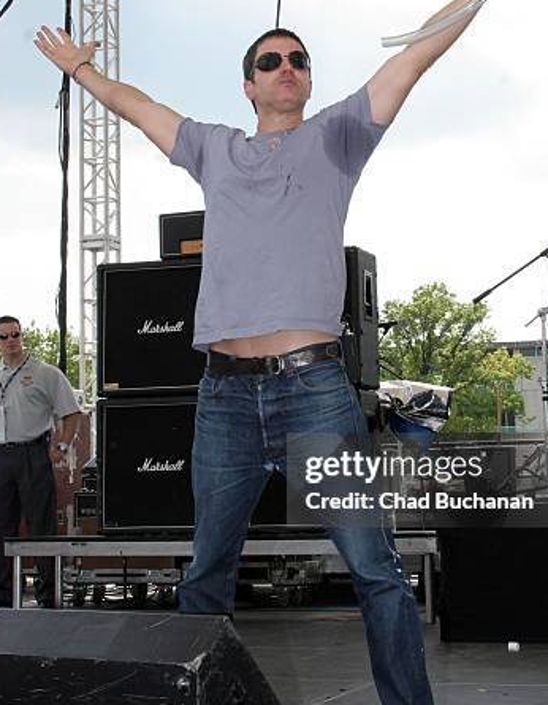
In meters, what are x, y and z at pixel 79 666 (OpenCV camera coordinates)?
(-0.43, 0.69, 2.80)

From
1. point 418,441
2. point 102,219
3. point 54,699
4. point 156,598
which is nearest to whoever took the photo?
point 54,699

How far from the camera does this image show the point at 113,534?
20.5 feet

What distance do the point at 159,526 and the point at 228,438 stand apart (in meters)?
3.37

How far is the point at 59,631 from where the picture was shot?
2.95 meters

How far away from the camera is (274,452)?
2.90 metres

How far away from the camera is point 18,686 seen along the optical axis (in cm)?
287

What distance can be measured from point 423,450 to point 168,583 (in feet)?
5.48

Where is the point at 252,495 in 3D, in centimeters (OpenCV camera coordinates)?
(-5, 33, 294)

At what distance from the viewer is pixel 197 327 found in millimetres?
3017

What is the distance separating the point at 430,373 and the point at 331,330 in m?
27.0

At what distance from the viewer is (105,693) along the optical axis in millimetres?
2767

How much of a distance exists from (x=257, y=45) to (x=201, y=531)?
1.17 meters

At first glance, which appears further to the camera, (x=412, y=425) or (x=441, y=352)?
(x=441, y=352)

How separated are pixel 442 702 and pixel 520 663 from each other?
33.4 inches

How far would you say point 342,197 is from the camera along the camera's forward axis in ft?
9.78

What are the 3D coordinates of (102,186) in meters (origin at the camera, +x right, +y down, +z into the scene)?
(-1.72, -1.66, 12.53)

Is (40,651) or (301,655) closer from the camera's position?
(40,651)

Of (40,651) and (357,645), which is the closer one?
(40,651)

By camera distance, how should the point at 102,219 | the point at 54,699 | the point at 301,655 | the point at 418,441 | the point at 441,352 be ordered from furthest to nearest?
1. the point at 441,352
2. the point at 102,219
3. the point at 418,441
4. the point at 301,655
5. the point at 54,699

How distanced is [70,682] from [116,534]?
346cm

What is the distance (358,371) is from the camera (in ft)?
18.8

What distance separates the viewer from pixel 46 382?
7.06m
